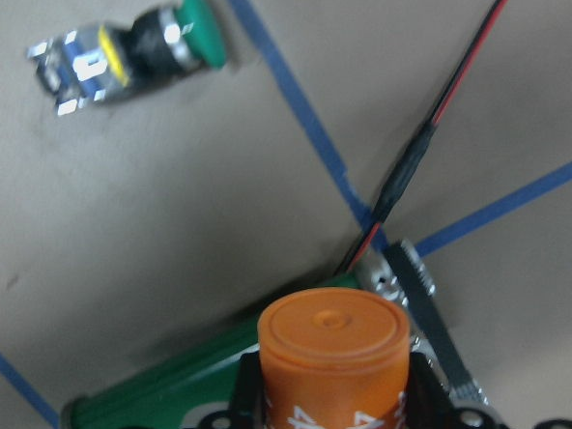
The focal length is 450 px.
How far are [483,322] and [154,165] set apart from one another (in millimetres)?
214

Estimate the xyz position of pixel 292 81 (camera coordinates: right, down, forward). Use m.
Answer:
(0.003, -0.068, 0.229)

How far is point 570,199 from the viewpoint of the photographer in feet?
0.812

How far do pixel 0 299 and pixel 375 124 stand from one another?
23.7cm

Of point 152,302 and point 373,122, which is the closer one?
point 373,122

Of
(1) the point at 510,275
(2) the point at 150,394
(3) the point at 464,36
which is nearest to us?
(2) the point at 150,394

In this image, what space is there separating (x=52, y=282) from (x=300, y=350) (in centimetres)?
19.5

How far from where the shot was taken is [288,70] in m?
0.227

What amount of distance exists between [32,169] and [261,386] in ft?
0.596

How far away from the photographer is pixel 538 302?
267mm

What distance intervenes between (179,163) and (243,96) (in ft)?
0.163

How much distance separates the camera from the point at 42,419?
0.956 ft

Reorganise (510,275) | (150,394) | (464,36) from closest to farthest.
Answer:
(150,394) → (464,36) → (510,275)

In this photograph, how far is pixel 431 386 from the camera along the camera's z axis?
12.8 centimetres

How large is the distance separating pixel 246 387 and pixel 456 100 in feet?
0.588

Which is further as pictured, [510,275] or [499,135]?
[510,275]

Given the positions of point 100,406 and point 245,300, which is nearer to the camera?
point 100,406

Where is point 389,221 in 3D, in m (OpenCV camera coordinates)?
(0.058, 0.004, 0.250)

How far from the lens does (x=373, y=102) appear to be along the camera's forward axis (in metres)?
0.231

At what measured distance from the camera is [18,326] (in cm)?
27.0

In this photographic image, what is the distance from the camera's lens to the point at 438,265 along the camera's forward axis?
10.19 inches

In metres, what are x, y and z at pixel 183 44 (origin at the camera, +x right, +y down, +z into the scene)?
(-0.044, -0.073, 0.194)

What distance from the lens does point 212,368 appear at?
0.197 metres
